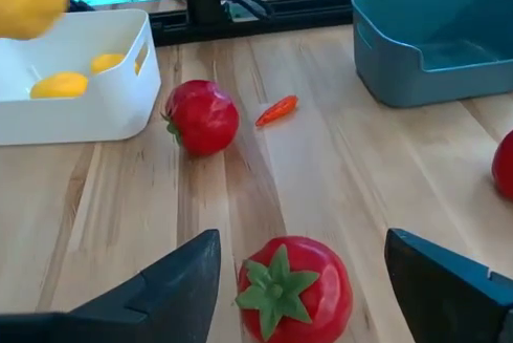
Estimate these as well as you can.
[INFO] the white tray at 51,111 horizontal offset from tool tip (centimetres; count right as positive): -22.2
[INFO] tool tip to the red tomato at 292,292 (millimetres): 75
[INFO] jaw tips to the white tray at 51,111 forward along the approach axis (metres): 0.222
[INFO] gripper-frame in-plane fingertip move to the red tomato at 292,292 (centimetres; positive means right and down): [-0.3, 5.7]
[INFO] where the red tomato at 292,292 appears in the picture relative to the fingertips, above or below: below
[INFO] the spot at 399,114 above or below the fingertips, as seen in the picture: above
